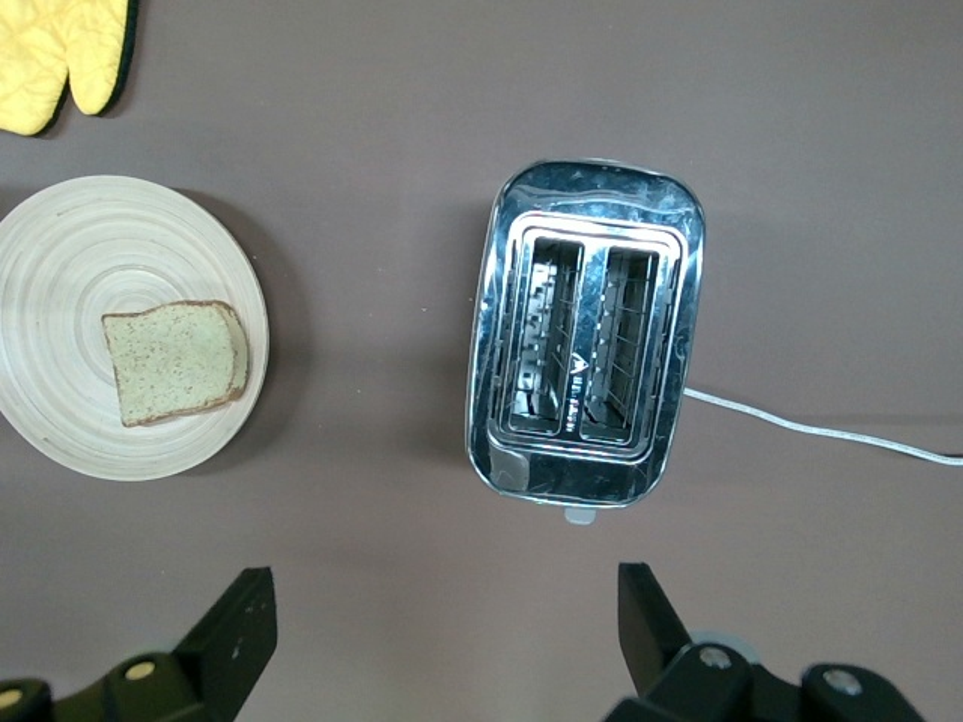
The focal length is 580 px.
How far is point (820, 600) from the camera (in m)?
0.615
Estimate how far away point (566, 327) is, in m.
0.445
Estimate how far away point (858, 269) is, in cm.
56.7
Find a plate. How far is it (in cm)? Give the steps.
Position in the image: (95, 247)
Endpoints: (133, 179), (133, 480)
Size in pixels = 480 - 179 = 301 px
True size ~ 29.8 cm
Distance = focal length * true size / size in pixels = 580 * 29.8 / 301 = 57.4 cm
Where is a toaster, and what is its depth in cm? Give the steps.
Position in the image: (587, 300)
Endpoints: (556, 503), (607, 161)
Size in pixels = sqrt((607 - 556)**2 + (503 - 161)**2) = 346 px
True size ~ 24.7 cm
Distance = focal length * true size / size in pixels = 580 * 24.7 / 346 = 41.4 cm
